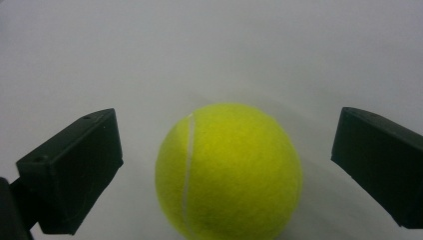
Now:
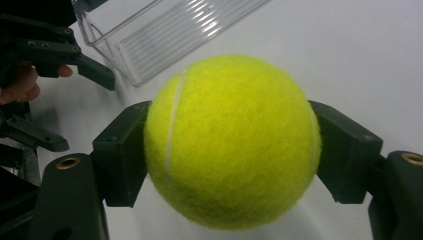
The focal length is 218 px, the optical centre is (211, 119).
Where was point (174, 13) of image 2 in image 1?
out of view
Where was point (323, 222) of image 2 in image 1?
[102, 63]
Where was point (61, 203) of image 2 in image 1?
on the gripper
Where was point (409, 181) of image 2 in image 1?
on the gripper
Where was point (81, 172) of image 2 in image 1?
on the gripper
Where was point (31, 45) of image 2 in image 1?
out of view
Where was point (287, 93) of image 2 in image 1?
moved
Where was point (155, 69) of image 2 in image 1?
out of view
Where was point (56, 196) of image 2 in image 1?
on the gripper
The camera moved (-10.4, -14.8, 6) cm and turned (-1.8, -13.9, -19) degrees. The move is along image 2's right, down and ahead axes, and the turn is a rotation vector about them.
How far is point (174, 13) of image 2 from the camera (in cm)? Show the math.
Same point in image 1: out of view, so can't triangulate
Depth by eye ~ 29.6 cm
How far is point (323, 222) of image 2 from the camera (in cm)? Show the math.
Same point in image 1: (102, 63)
Lens distortion: small
Without the rotation = (102, 63) rotated by (1.8, 13.9, 19) degrees = (183, 38)
Parallax in y = 38 - 222 = -184 px
Pixels from centre = 38 - 119 = -81 px
Depth = (focal length * move down - pixels from centre * move ahead) / parallax = (218 * (-14.8) - (-81) * 6) / (-184) = (-3226.4 - (-486)) / (-184) = -2740.4 / (-184) = 14.9 cm
